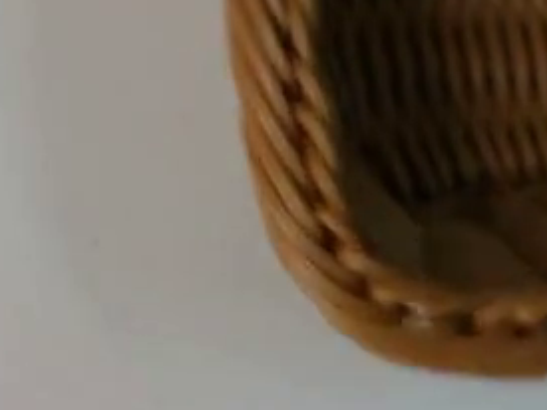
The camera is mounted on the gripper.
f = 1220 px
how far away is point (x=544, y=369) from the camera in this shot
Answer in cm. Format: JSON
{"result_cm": 20.9}
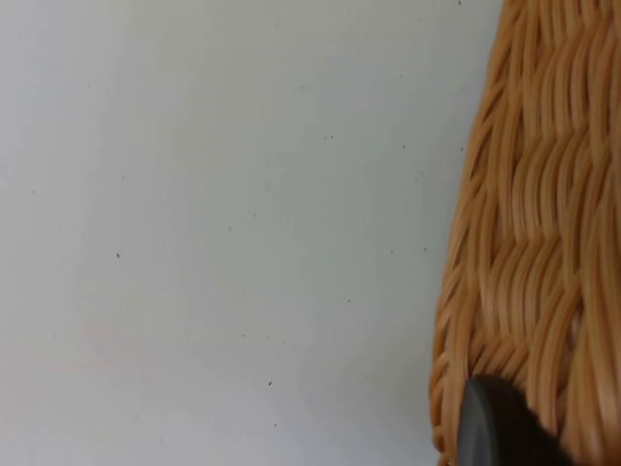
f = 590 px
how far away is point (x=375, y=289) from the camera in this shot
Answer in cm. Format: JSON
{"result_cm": 23.8}
